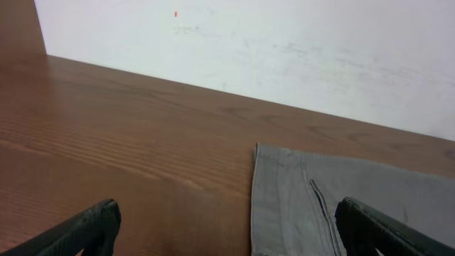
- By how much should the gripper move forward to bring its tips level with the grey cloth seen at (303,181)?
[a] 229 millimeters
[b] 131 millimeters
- [a] 229 millimeters
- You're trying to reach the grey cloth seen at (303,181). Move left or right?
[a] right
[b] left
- [a] right
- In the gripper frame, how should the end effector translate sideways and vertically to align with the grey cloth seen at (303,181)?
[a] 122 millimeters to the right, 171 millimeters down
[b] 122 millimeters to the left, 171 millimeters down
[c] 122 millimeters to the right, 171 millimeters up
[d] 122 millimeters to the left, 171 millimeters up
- [a] 122 millimeters to the right, 171 millimeters down
